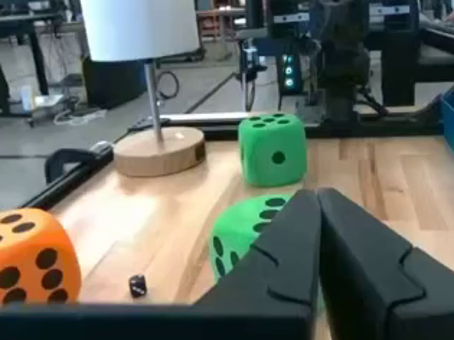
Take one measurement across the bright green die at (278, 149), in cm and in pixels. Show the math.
Physical span ~ 8.5 cm
Endpoints: (239, 153), (306, 147)
Apparent span = sqrt((306 - 239)**2 + (153 - 147)**2) = 67 px
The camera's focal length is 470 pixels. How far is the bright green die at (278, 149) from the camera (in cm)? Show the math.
Depth = focal length * physical span / apparent span = 470 * 8.5 / 67 = 59.6 cm
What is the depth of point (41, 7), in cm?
399.7
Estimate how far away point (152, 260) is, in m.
0.462
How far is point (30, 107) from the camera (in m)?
4.339
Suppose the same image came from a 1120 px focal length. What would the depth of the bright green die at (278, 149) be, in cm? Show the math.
Depth = focal length * physical span / apparent span = 1120 * 8.5 / 67 = 142.1 cm
